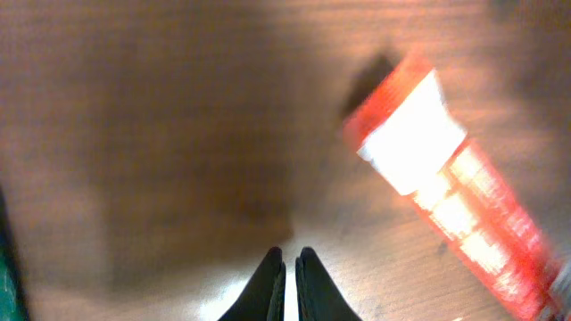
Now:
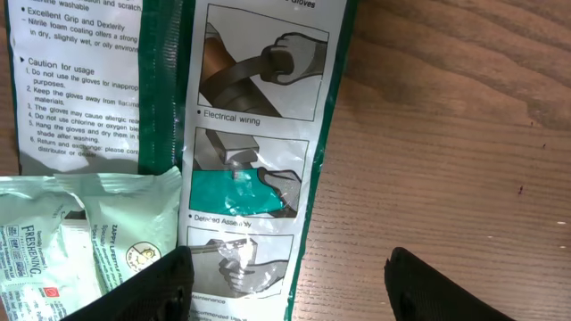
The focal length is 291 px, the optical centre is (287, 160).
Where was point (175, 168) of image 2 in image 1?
out of view
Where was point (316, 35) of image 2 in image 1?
out of view
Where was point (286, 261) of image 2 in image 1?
out of view
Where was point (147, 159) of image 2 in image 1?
out of view
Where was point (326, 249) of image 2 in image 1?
out of view
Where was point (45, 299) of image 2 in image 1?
out of view
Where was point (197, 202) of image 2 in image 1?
out of view
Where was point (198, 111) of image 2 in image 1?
out of view
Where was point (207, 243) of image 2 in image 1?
out of view
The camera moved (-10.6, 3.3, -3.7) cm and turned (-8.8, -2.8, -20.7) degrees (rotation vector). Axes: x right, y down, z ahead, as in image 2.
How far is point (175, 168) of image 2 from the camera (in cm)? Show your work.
Same point in image 1: out of view, so can't triangulate
Depth by eye ~ 12.5 cm
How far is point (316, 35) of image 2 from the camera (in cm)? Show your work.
Same point in image 1: out of view, so can't triangulate
Depth by eye ~ 12.1 cm
